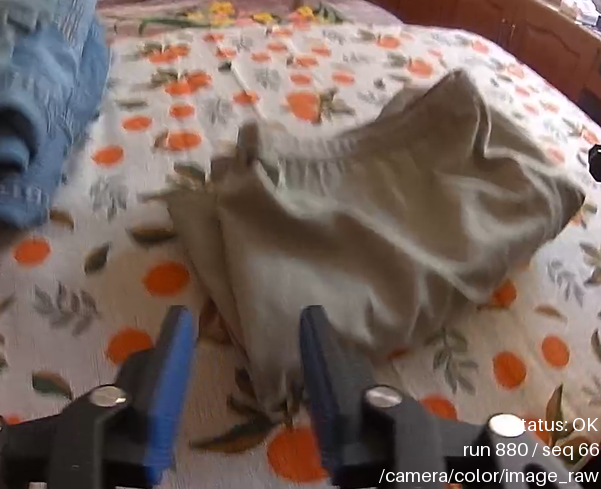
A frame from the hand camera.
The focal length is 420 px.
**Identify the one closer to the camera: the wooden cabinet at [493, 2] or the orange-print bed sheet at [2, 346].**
The orange-print bed sheet is nearer.

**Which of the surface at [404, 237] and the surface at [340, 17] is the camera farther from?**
The surface at [340, 17] is the more distant one.

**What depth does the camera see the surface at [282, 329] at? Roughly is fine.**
The depth is 0.15 m.

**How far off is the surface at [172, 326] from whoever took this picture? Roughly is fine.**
Depth: 0.10 m.

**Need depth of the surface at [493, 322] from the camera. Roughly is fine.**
About 0.20 m from the camera.

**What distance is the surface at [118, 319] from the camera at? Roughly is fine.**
The surface at [118, 319] sits about 0.17 m away.

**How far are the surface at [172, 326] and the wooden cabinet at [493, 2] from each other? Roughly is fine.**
Just about 1.77 m.

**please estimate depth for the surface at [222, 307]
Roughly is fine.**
It's 0.17 m away.

